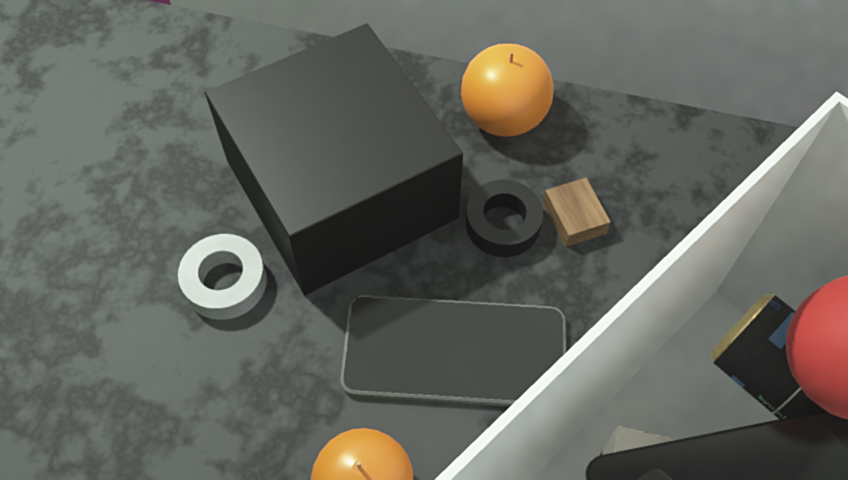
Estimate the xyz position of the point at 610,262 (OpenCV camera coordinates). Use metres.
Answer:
(0.138, 0.017, 0.655)

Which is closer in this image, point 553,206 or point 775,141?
point 553,206

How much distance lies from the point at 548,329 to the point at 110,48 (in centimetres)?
44.2

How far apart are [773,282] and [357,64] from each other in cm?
32.2

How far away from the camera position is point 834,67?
3.524 feet

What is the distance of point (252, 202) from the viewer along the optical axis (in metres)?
0.668

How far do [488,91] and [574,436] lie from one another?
0.845 feet

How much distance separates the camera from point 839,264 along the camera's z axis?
0.527m

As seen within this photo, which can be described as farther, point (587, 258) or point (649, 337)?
point (587, 258)

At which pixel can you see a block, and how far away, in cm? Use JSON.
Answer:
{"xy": [576, 212], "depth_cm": 65.6}

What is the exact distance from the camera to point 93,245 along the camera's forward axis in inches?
26.04

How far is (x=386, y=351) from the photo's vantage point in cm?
61.1

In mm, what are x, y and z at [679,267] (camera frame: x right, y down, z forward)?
(124, 13, 430)

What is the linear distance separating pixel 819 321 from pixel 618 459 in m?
0.120

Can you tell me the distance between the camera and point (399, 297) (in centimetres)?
63.3

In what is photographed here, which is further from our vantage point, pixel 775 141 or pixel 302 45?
pixel 302 45

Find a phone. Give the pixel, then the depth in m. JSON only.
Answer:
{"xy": [448, 349], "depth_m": 0.612}

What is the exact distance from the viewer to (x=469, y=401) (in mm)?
596

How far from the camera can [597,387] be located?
1.660ft
